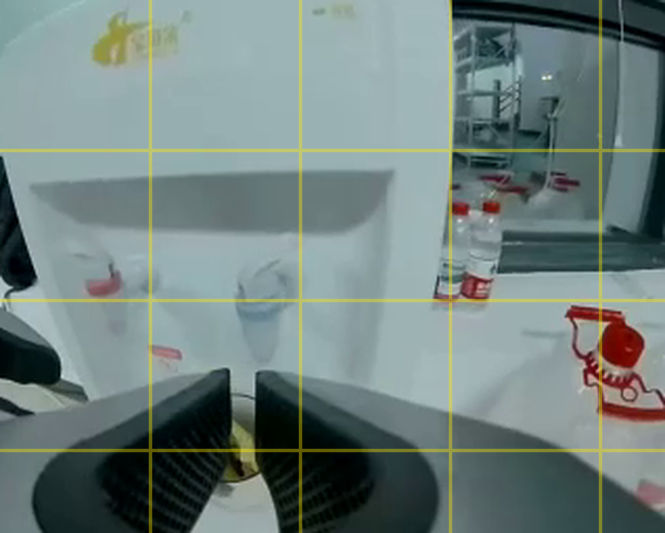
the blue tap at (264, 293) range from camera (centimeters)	22
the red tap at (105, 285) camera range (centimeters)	19
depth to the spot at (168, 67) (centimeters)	12
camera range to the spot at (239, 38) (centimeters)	12
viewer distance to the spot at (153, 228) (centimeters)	20
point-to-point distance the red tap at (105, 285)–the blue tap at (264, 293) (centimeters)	12
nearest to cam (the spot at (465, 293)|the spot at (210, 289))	spot at (210, 289)
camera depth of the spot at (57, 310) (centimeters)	22
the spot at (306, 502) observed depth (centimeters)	9
